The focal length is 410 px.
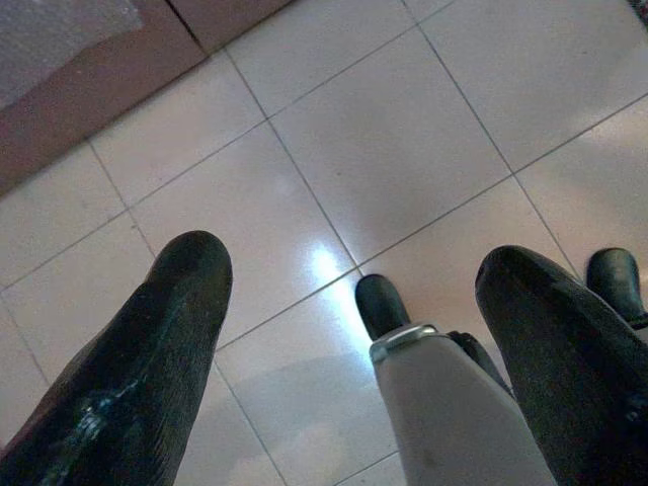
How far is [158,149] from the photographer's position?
71.0 centimetres

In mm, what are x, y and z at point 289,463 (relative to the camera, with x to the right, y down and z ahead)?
(-58, 368, 684)

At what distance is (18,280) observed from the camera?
2.454 feet

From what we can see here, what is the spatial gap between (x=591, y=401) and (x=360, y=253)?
0.614 metres

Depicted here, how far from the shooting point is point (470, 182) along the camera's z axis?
0.655 meters

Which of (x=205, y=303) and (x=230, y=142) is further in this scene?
(x=230, y=142)

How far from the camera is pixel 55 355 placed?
29.02 inches

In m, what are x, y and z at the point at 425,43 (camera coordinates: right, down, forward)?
(0.167, -0.331, 0.661)

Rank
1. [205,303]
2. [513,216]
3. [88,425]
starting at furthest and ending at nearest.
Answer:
[513,216] → [205,303] → [88,425]

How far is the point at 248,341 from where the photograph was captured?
2.268ft

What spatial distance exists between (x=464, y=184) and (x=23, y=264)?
791 mm

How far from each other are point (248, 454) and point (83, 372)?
2.382 feet

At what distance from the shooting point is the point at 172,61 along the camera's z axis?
662 mm

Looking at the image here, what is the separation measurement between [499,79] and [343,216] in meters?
0.334

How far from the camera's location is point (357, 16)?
2.199 feet

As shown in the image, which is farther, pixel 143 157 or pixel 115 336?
pixel 143 157

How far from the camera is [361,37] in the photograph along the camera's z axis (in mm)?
670

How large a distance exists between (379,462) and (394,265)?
0.321 metres

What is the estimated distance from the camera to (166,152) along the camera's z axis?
70.8 centimetres

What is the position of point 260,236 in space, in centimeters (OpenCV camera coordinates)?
(-10.7, -1.4, 69.3)

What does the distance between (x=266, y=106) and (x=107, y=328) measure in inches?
26.47

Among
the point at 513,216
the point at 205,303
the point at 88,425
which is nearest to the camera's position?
the point at 88,425

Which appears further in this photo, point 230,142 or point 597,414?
point 230,142
